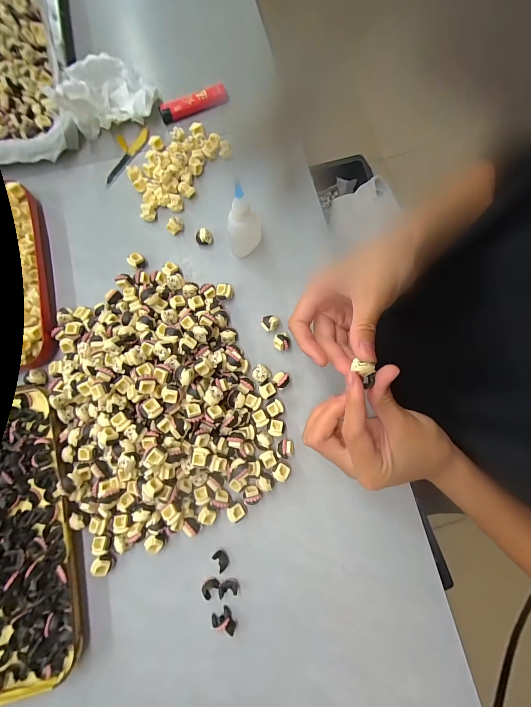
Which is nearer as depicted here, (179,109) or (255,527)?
(255,527)

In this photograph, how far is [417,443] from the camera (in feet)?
0.716

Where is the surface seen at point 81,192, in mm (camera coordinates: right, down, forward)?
(-205, -179, 327)

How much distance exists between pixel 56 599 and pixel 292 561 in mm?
197

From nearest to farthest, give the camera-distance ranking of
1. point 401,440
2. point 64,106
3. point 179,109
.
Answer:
point 401,440 → point 64,106 → point 179,109

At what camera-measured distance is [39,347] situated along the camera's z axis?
27.7 centimetres

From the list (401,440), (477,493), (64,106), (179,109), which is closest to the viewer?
(401,440)

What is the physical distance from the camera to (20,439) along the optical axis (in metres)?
0.264

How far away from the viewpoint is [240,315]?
29.8 centimetres

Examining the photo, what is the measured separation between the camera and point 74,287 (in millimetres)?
303

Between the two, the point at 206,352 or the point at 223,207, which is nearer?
the point at 206,352

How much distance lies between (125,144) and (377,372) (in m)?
0.365

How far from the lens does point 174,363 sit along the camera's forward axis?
25.0cm

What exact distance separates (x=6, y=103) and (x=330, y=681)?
637 mm

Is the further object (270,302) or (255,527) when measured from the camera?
(270,302)

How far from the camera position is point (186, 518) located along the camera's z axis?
0.256 metres

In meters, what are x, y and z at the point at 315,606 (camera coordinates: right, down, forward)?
(0.044, 0.220, 0.255)

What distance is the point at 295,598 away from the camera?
10.07 inches

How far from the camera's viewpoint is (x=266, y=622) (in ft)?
0.828

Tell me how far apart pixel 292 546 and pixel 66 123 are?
0.478m

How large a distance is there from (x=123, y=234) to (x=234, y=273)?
0.126 m

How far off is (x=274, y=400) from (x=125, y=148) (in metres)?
0.329

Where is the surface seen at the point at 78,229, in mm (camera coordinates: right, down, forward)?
(-201, -134, 316)
